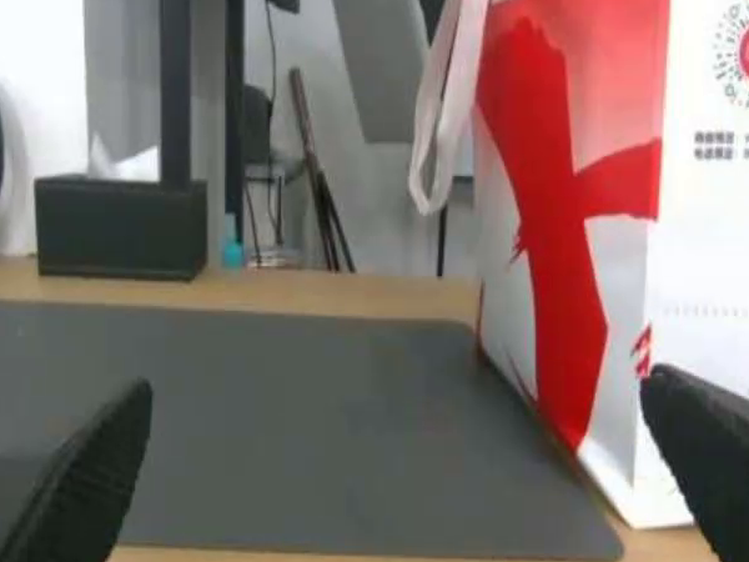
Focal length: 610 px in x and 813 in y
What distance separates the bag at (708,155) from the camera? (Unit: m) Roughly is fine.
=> Somewhere near 0.30 m.
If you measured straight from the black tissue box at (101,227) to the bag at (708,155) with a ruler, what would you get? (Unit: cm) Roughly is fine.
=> My estimate is 70 cm.
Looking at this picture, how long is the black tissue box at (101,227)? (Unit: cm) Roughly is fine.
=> Maybe 22 cm.
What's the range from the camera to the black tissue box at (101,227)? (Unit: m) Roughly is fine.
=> 0.79 m, roughly.
